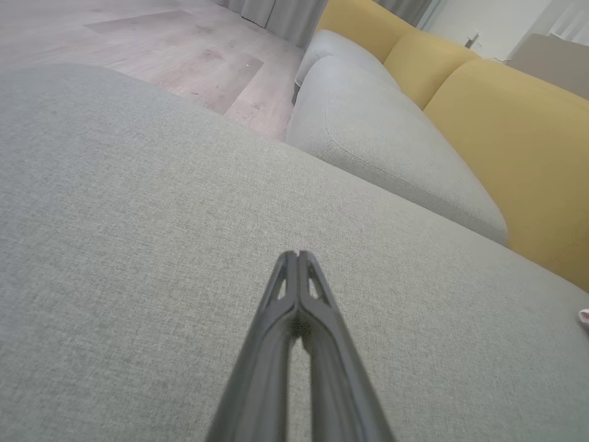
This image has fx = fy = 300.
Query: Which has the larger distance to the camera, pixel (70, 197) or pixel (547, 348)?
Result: pixel (547, 348)
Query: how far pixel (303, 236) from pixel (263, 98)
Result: ~153.0 cm
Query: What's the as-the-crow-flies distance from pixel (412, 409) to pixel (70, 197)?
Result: ~26.3 cm
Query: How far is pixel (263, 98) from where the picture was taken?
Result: ~162.8 cm
